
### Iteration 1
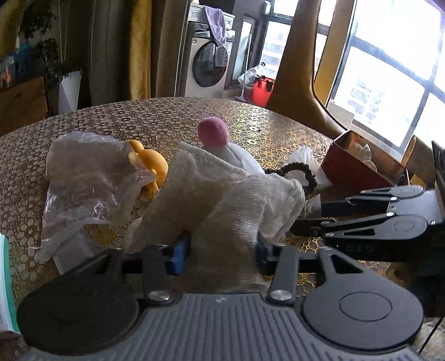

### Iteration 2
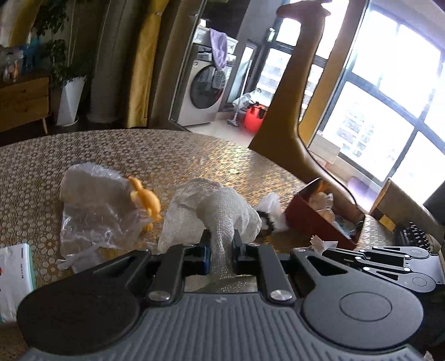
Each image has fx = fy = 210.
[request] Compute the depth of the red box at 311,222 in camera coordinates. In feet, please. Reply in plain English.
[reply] The camera is 1.3 ft from the red box at 311,222.
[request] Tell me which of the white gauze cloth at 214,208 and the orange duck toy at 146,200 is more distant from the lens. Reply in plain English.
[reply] The orange duck toy is the farther one.
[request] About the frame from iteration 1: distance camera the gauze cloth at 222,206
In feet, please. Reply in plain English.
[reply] Roughly 0.4 ft from the viewpoint.
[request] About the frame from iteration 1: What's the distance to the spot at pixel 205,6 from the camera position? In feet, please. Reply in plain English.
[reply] About 4.1 ft.
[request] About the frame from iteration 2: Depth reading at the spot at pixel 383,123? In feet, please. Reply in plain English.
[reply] The camera is 5.9 ft from the spot at pixel 383,123.
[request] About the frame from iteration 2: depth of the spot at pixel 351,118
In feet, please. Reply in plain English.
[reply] The camera is 6.6 ft from the spot at pixel 351,118.
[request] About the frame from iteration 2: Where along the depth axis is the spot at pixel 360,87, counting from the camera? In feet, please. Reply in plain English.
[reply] 5.9 ft, roughly.
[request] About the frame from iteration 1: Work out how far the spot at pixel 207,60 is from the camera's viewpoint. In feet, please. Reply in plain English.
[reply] That's 5.3 ft.
